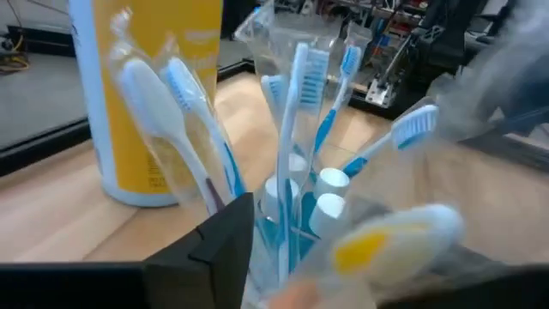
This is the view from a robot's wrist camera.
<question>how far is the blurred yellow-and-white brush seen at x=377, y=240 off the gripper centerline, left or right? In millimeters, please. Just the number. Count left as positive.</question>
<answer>-20</answer>
